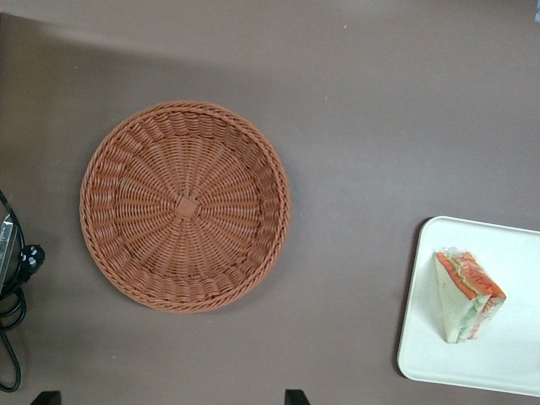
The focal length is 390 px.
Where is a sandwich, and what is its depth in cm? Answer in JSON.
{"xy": [469, 295], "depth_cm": 52.3}
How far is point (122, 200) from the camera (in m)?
0.56
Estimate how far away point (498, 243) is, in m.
0.61
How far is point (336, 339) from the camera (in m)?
0.61
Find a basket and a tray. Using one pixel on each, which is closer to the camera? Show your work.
Basket: pixel (186, 204), depth: about 56.6 cm
Tray: pixel (504, 370), depth: about 62.4 cm
Depths: 56.6 < 62.4
Answer: basket
